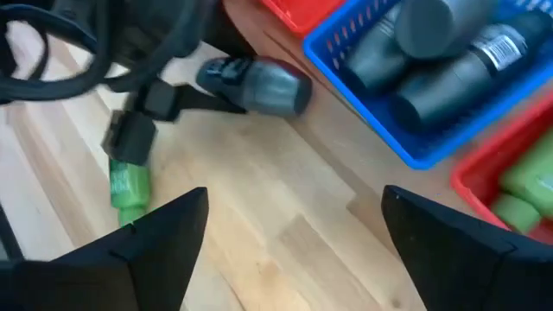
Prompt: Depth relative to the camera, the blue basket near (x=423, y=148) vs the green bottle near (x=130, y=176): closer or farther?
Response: closer

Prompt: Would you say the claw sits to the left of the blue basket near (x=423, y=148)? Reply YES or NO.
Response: YES

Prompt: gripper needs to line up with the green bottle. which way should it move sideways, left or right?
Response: left

